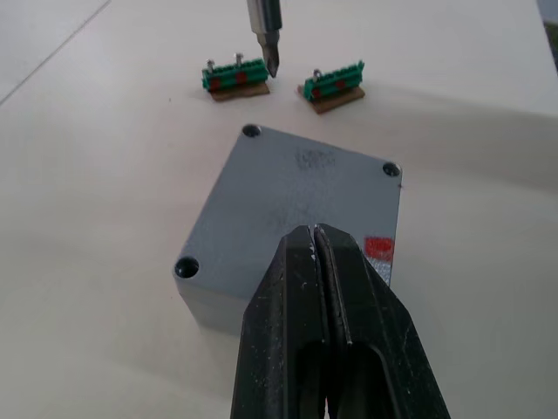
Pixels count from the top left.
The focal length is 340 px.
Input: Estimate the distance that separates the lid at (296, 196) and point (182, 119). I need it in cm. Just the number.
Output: 12.2
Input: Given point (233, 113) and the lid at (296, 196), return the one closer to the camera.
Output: lid at (296, 196)
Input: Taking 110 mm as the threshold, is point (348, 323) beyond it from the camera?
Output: No.
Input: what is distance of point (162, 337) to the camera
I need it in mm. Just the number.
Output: 139
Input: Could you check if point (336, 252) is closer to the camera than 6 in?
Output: Yes.
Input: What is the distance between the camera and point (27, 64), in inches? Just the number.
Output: 8.9
